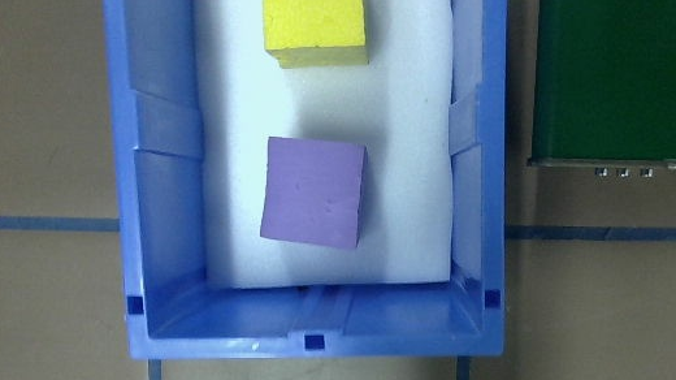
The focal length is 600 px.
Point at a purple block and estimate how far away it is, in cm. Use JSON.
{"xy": [315, 191], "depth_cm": 35.5}
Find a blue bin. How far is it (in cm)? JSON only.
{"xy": [159, 162], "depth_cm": 33.8}
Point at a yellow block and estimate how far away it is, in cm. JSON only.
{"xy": [315, 11], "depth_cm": 33.8}
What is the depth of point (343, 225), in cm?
35.7
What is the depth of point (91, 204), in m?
0.450
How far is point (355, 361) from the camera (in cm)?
46.4
